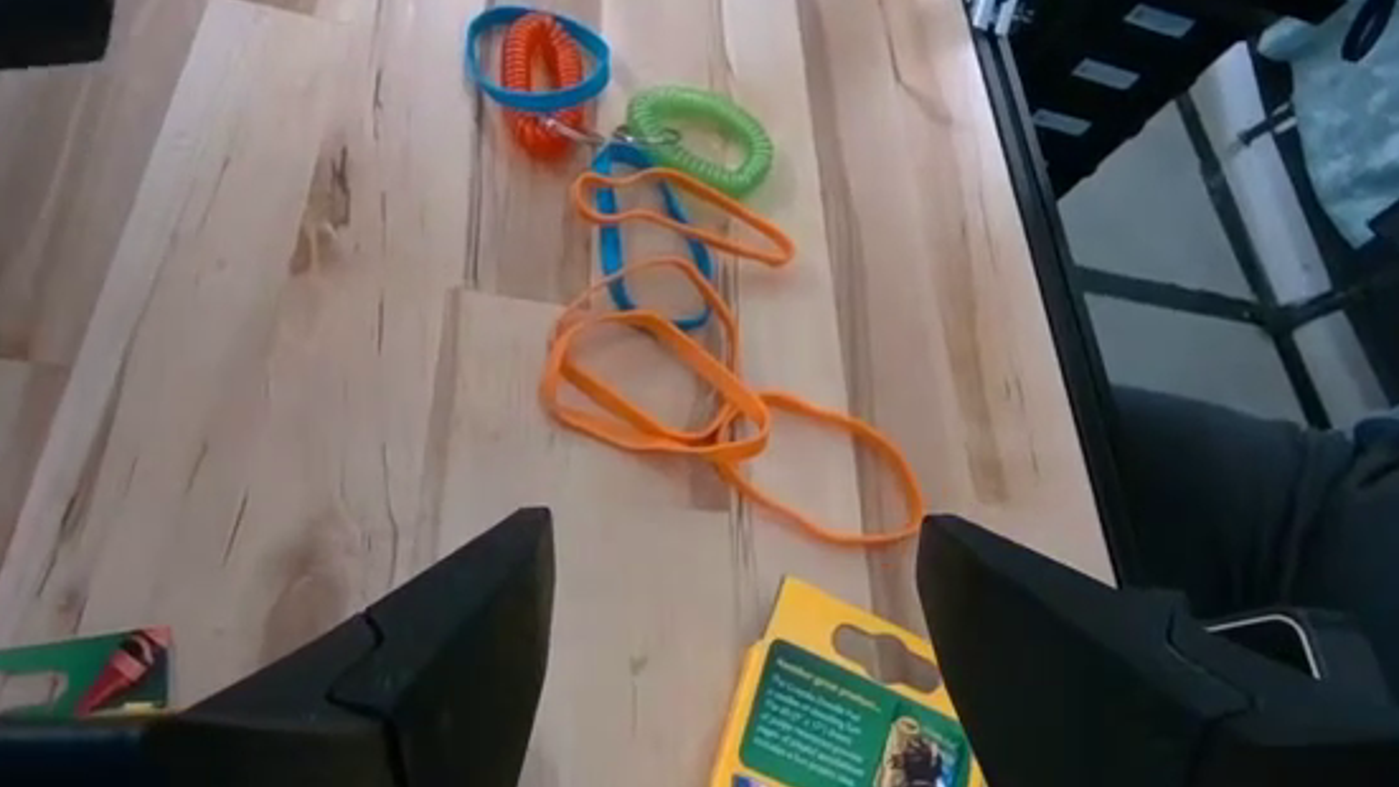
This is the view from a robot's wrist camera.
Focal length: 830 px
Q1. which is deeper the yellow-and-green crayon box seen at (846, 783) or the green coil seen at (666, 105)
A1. the green coil

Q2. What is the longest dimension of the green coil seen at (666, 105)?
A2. roughly 5.6 centimeters

